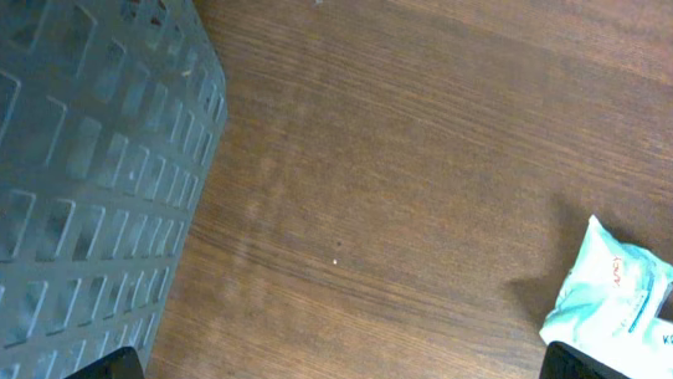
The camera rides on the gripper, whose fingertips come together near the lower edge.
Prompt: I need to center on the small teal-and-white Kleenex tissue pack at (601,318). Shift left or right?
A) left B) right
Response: B) right

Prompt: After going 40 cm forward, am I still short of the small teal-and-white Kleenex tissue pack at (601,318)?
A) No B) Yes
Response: A) No

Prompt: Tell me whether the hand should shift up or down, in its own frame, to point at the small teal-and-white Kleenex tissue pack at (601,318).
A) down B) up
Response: A) down

